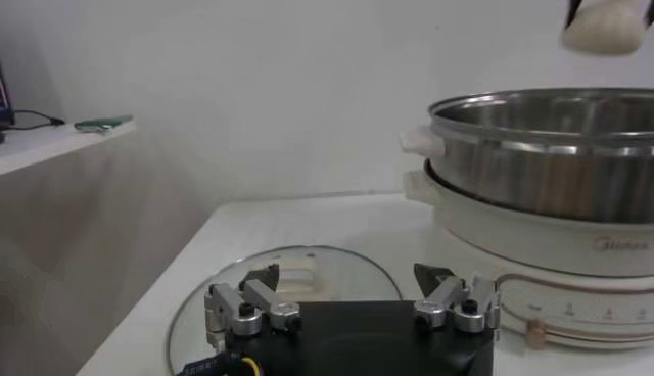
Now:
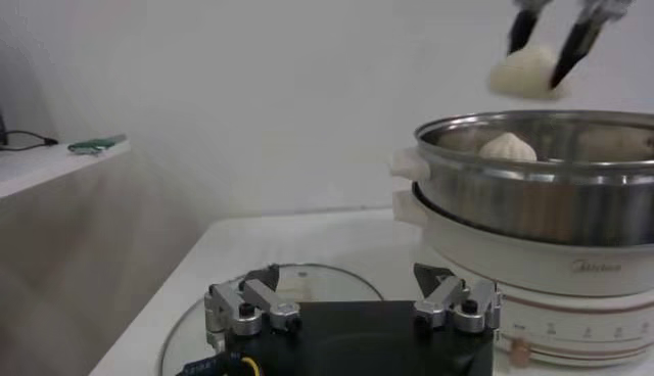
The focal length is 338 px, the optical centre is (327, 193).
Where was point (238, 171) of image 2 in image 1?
[245, 153]
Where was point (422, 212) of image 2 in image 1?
[434, 189]
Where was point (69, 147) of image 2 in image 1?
[76, 125]
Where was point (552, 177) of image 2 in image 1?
[574, 149]
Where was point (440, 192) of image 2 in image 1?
[455, 168]
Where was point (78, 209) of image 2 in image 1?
[86, 192]
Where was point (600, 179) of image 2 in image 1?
[626, 150]
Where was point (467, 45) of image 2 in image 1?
[482, 22]
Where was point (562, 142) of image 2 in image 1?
[584, 119]
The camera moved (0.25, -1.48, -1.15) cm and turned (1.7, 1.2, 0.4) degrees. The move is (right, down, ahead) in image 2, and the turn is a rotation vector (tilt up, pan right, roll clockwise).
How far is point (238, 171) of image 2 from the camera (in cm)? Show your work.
Match in image 1: (245, 153)
Lens distortion: small
With the camera's turn undone = (245, 153) rotated by (-1.7, -1.2, -0.4) degrees = (237, 164)
Parallax in y = 164 − 171 = -7 px, too small to triangulate
Depth ≈ 75.3 cm
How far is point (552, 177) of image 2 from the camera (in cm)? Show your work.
Match in image 1: (574, 149)
Lens distortion: small
With the camera's turn undone = (574, 149) rotated by (-1.7, -1.2, -0.4) degrees = (562, 158)
Parallax in y = 158 − 177 = -19 px
Pixels from centre = 158 − 193 = -35 px
Depth = (focal length × move down − pixels from centre × move ahead) ÷ parallax = (338 × (-1.48) − (-35) × (-1.15)) ÷ (-19) = (-500.24 − 40.25) ÷ (-19) = -540.49 ÷ (-19) = 28.4 cm
